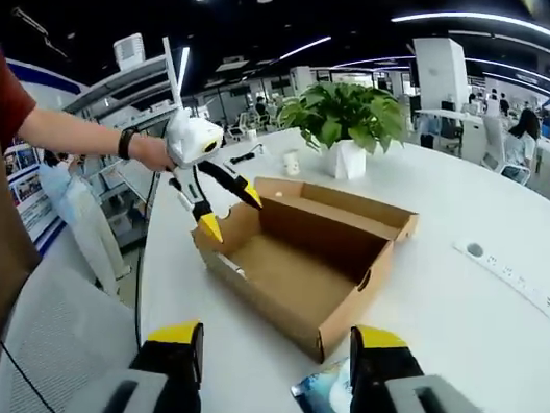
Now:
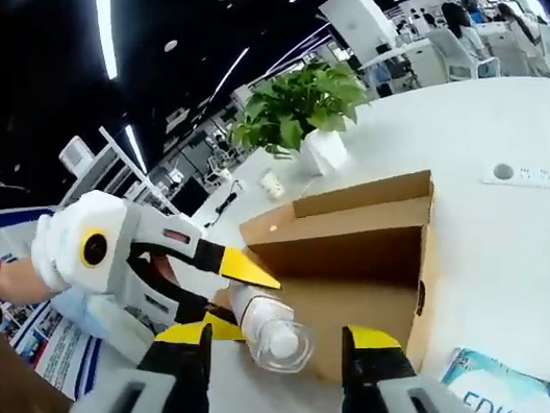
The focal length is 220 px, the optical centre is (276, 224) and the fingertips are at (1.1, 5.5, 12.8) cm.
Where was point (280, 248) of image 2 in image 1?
[276, 207]
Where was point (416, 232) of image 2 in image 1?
[381, 242]
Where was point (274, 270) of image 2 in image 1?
[261, 220]
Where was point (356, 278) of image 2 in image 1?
[317, 255]
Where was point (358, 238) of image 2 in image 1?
[341, 226]
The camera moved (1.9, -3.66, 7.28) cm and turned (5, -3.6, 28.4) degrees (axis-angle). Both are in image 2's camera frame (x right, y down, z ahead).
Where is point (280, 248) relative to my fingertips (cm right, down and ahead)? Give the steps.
In image 1: (276, 207)
Lens distortion: small
Without the rotation = (276, 207) rotated by (-5, 3.6, -28.4) degrees = (286, 224)
Shift in y = 224 - 248 = -24 px
Pixels from centre = 224 - 224 = 0 px
Depth = (focal length * move down - pixels from centre * move ahead) / shift = (220 * (-3.66) - 0 * 7.28) / (-24) = (-805.2 - 0) / (-24) = -805.2 / (-24) = 33.6 cm
Right of the camera ≈ 0.7 cm
Down from the camera ≈ 3.8 cm
Offset = (right, down, depth) - fingertips = (0.7, 3.8, 33.6) - (1.1, 5.5, 12.8) = (-0.4, -1.7, 20.8) cm
Would the fingertips close on that exact spot? no
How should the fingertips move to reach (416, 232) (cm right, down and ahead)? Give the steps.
In image 1: (381, 242)
Lens distortion: too large to triangulate
Depth by eye ≈ 18.1 cm
Right of the camera ≈ 13.5 cm
Down from the camera ≈ 0.8 cm
Offset = (right, down, depth) - fingertips = (13.5, 0.8, 18.1) - (1.1, 5.5, 12.8) = (12.4, -4.7, 5.3) cm
Would the fingertips close on that exact spot? no
